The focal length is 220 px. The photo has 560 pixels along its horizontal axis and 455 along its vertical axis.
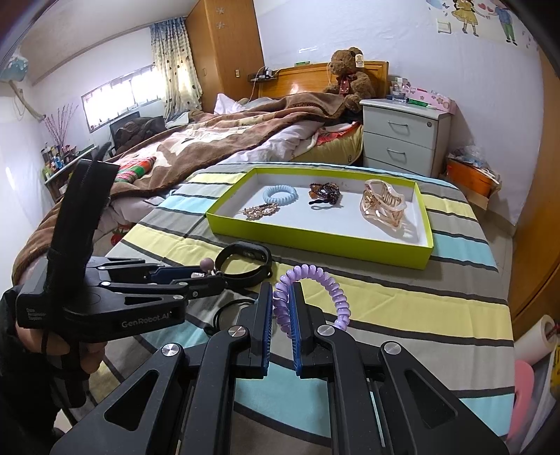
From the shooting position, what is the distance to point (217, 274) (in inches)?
7.80

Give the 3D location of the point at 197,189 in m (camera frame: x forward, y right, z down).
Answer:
(0.416, -0.166, -0.094)

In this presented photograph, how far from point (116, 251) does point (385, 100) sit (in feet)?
4.120

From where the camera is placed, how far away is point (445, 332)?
13.4cm

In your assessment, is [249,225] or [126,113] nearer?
[249,225]

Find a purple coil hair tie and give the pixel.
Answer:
(315, 284)

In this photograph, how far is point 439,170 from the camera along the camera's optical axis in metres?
0.863

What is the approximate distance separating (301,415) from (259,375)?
97 mm

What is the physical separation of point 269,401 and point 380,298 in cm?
13.3

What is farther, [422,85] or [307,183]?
[422,85]

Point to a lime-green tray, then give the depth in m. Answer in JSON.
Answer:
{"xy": [315, 241], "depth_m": 0.224}

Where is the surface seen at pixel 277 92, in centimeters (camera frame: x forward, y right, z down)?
(176.7, -1.1, -137.7)

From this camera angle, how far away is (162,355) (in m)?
0.059

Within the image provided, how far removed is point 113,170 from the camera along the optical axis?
88 millimetres

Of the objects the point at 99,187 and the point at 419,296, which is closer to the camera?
the point at 99,187

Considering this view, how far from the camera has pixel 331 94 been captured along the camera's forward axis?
1019mm

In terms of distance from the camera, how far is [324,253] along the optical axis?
233 mm

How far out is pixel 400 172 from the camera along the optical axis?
0.889 meters

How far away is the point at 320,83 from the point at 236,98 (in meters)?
0.926
